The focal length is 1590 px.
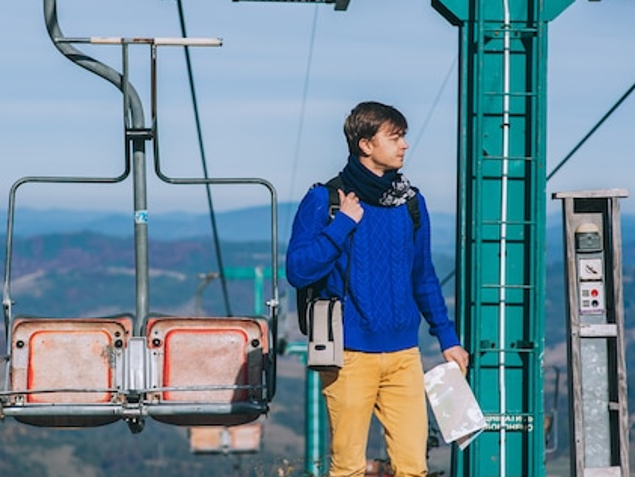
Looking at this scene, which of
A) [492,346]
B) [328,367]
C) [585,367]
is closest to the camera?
[328,367]

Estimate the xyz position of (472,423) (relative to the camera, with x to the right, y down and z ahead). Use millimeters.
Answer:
(724, 862, 7452)

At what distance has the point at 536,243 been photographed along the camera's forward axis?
10420 millimetres

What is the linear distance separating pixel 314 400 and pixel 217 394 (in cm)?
2695

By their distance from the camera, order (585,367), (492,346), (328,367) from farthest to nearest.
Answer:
(492,346) > (585,367) > (328,367)

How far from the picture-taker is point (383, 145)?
6.78 meters

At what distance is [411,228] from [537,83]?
3792 millimetres

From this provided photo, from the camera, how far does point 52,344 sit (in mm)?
7629

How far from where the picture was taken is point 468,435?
7.50m

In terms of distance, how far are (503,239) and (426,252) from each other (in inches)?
137

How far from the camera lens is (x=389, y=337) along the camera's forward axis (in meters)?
6.78

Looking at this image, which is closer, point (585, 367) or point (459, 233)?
point (585, 367)

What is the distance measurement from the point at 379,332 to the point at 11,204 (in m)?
1.99

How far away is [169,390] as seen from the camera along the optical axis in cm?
728

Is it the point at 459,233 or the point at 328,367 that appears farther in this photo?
the point at 459,233

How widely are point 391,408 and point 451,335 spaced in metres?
0.55

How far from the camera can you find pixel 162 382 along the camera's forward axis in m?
7.50

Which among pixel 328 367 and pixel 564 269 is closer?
pixel 328 367

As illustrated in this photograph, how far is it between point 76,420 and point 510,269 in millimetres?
3941

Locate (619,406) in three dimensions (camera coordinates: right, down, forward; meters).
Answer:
(1.51, 0.84, 8.05)

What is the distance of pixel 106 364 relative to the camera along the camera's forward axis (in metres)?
7.57

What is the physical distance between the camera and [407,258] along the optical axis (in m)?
6.90

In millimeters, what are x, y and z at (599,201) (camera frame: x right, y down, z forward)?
(1471, -193, 8338)
